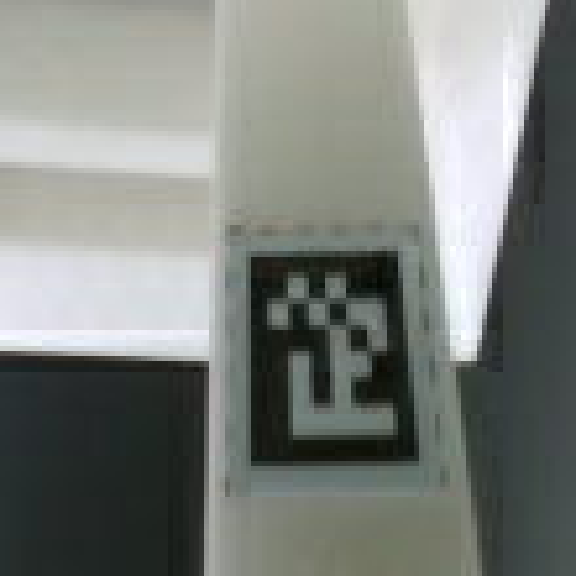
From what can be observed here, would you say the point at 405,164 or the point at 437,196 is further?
the point at 437,196

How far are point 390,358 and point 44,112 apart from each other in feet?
0.36

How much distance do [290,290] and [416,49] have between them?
75 millimetres

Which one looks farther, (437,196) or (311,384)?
(437,196)

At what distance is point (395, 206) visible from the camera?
12.0 cm

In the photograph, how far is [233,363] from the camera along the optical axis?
9.1cm

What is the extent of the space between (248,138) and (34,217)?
0.256ft

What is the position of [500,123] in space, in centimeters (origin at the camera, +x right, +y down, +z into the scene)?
(4.4, -1.9, 17.4)

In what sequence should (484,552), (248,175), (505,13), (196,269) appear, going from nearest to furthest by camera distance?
1. (248,175)
2. (505,13)
3. (196,269)
4. (484,552)

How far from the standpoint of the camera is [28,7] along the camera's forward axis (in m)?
0.19

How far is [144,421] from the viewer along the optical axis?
255 mm

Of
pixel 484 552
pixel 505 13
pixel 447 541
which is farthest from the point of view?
pixel 484 552

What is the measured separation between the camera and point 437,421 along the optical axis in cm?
8.4

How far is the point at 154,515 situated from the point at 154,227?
0.335ft

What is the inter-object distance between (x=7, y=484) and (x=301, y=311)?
7.68 inches

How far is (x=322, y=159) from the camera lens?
0.12m

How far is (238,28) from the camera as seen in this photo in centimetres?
13.8

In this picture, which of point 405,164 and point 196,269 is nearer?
point 405,164

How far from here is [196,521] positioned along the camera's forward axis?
0.907ft

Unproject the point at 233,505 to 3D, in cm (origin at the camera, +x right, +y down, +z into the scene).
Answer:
(-0.5, 1.2, 8.0)

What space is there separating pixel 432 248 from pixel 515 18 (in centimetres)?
7.2

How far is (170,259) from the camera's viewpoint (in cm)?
18.6

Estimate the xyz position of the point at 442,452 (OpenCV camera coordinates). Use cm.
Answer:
(1.6, 0.9, 8.2)
